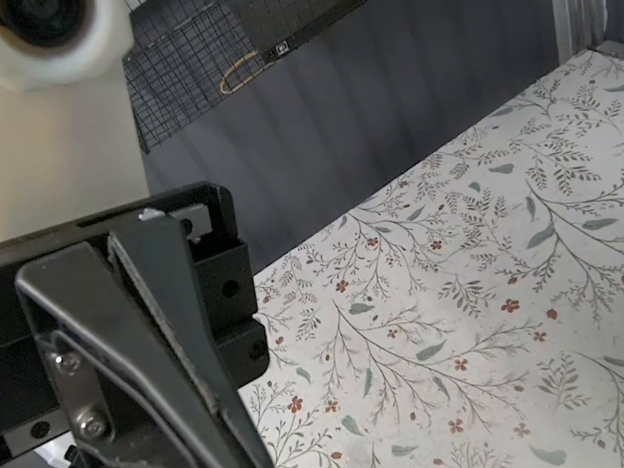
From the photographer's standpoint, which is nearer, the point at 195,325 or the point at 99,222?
the point at 195,325

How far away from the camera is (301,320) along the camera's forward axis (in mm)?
625

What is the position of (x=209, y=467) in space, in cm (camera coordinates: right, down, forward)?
(-2.0, 4.2, 8.8)

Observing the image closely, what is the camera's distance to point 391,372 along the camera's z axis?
51.2 centimetres

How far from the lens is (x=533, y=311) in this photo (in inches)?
19.37

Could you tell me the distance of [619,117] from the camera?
0.625 meters

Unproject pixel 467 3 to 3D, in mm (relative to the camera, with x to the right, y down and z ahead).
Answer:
(211, -290, 726)

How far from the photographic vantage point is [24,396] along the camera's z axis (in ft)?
0.436

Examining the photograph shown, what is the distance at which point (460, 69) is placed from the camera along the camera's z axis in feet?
2.528

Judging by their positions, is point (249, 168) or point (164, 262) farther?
point (249, 168)

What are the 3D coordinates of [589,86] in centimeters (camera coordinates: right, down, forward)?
(36.2, -17.5, 69.0)

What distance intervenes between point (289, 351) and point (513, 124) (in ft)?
1.388

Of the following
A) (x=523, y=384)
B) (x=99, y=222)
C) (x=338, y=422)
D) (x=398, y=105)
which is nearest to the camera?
(x=99, y=222)

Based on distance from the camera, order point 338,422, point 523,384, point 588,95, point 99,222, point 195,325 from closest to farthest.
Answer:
point 195,325
point 99,222
point 523,384
point 338,422
point 588,95

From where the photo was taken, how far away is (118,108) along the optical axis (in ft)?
0.461

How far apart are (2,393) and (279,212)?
0.660 meters

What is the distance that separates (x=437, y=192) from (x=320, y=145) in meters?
0.186

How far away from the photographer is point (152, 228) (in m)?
0.134

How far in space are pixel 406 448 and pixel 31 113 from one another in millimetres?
420

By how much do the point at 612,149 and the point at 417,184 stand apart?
229 mm

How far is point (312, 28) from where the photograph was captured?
51.2cm

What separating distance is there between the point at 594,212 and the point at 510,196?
96 mm

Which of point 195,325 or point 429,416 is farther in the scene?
point 429,416
